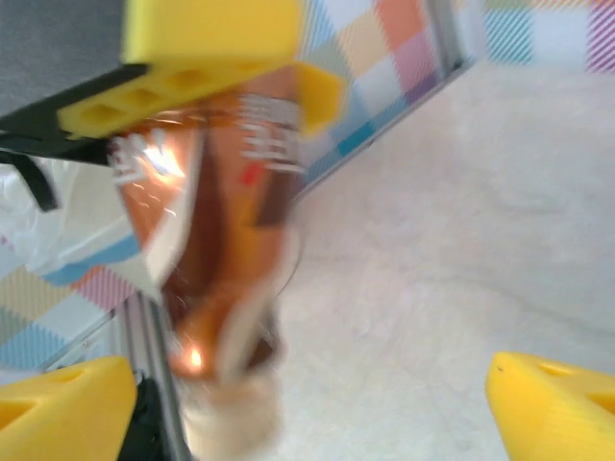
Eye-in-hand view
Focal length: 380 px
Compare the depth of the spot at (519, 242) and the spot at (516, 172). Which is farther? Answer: The spot at (516, 172)
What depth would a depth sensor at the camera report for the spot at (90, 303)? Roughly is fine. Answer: Approx. 654mm
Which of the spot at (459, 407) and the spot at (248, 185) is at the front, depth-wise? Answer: The spot at (248, 185)
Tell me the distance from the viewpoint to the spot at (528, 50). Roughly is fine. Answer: Approx. 599mm
